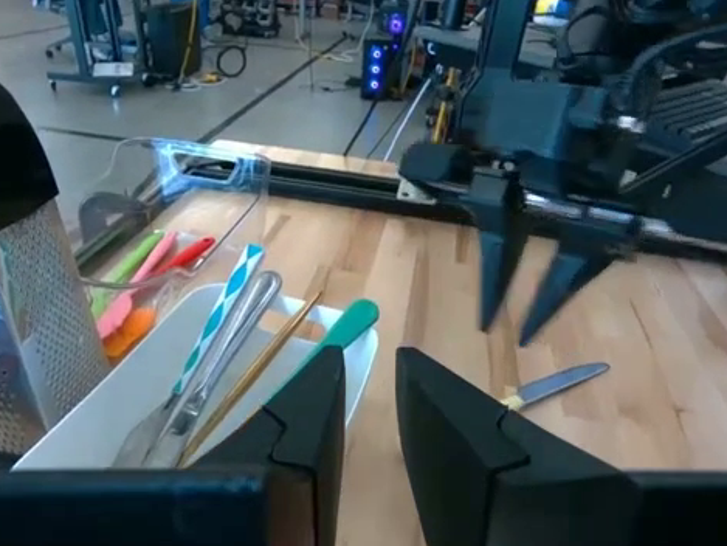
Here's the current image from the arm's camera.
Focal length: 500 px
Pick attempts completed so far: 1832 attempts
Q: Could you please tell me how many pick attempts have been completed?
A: 1832 attempts.
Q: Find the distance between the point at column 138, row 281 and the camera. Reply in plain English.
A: The distance between the camera and the point at column 138, row 281 comes out to 47.0 centimetres.
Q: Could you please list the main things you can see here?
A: I can see a wooden tabletop, a white tray of utensils, a metal grater, a clear bin with colourful utensils, a knife and dark robot grippers.
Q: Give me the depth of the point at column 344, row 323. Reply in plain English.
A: The camera sees the point at column 344, row 323 at a depth of 33.0 centimetres.
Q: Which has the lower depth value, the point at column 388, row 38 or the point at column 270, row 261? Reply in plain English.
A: Checking the point at column 388, row 38 against the point at column 270, row 261, the one with less depth is the point at column 270, row 261.
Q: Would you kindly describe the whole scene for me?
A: A wooden work surface holds a white tray of utensils, with a metal grater and a clear bin on the left and a knife lying on the right. Dark gripper jaws reach in from the bottom edge, and another robot gripper hangs over the table. Behind the table is a room with a grey floor, cables and assorted equipment.
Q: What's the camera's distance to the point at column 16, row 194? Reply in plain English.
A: From the lens, the point at column 16, row 194 is about 22.8 centimetres away.
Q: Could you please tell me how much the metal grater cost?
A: Sorry, I can't tell its price from a photo.
